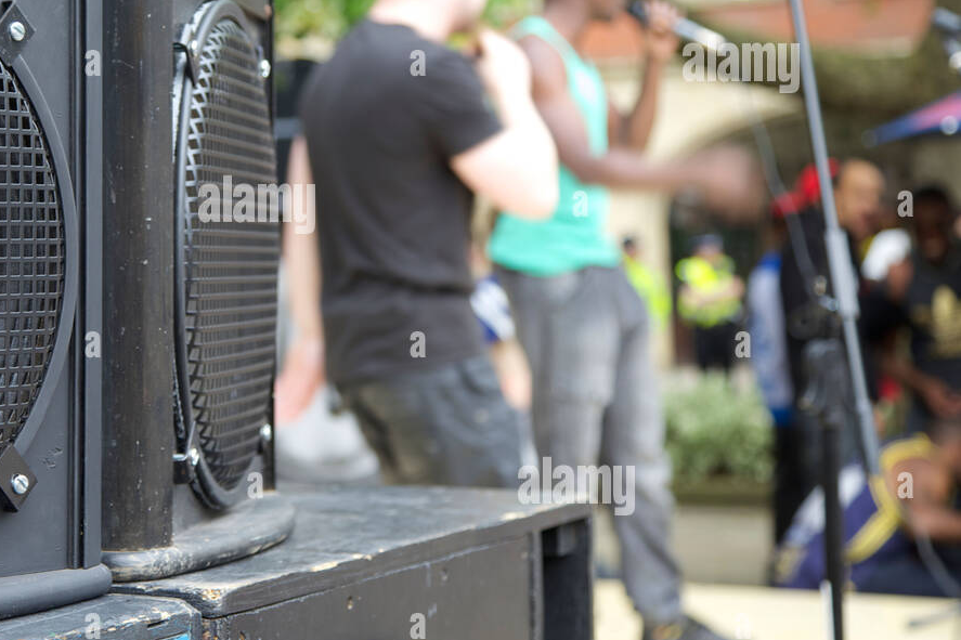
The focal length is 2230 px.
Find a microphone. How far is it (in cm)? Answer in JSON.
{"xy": [683, 28], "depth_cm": 493.4}
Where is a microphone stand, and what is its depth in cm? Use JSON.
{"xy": [846, 300], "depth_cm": 473.1}
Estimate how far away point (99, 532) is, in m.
3.263
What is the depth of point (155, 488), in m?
3.296
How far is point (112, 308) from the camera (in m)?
3.273
